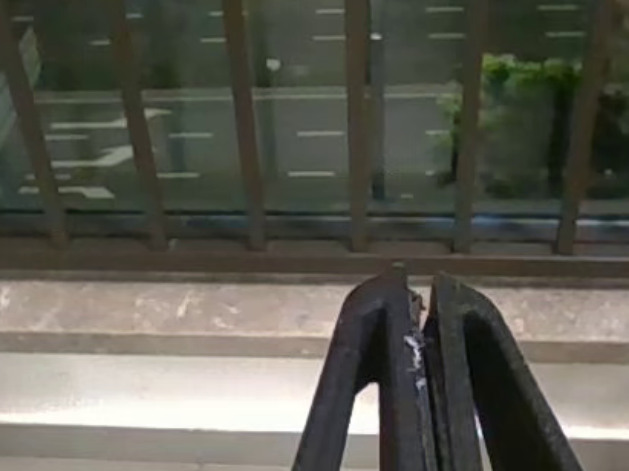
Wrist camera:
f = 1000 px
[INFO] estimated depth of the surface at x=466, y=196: 1.20 meters
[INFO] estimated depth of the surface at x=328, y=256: 1.24 meters
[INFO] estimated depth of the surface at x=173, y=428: 1.36 meters
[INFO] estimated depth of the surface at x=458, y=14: 1.06 meters
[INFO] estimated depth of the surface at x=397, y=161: 1.20 meters
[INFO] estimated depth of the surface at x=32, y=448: 1.41 meters
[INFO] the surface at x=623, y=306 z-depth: 1.22 meters
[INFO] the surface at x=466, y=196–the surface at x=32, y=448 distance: 0.71 meters
